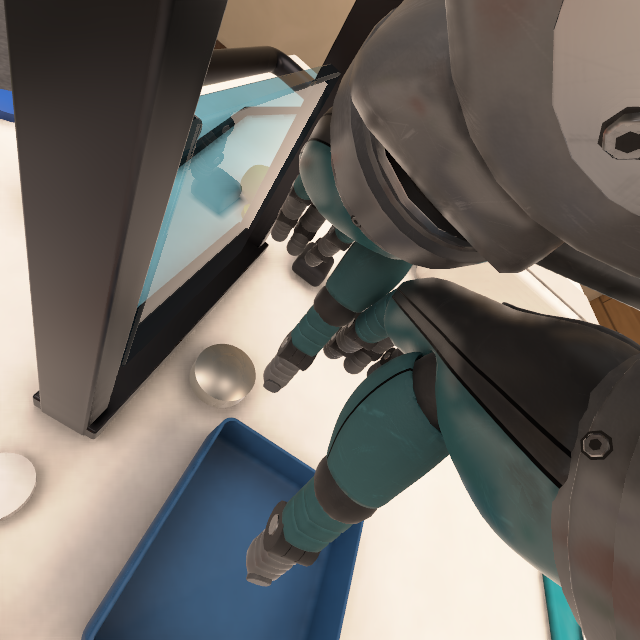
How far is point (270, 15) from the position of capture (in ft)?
7.233

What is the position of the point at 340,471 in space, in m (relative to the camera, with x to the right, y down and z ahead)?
(0.006, 0.044, 0.098)

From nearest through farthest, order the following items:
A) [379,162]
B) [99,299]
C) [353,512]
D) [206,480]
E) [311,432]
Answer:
[379,162] < [353,512] < [99,299] < [206,480] < [311,432]

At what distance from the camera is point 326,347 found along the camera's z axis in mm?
213

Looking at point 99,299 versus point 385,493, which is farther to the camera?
point 99,299

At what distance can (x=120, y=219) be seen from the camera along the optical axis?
0.329ft

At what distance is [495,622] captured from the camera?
35.9cm

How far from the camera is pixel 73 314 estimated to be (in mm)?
144

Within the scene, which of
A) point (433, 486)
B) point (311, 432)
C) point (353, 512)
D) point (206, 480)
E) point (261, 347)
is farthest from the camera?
point (433, 486)

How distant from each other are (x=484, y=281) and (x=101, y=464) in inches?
24.77

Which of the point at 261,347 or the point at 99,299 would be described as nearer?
the point at 99,299

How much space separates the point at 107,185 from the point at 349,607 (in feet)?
1.168

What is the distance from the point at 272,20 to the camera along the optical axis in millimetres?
2218

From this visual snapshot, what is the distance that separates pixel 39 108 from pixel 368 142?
8.4cm

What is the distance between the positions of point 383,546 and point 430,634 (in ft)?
0.268

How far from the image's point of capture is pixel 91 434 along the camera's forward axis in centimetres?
24.6

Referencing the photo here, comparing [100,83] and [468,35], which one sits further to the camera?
[100,83]

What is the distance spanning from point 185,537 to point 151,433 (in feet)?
0.274

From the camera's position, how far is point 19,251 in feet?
0.978

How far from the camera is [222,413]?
1.047 feet

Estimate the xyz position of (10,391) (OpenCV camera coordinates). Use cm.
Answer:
(-22.5, 5.2, 24.4)

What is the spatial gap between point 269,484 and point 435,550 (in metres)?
0.208

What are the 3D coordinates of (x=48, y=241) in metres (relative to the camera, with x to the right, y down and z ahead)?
(-0.095, -0.027, 0.118)
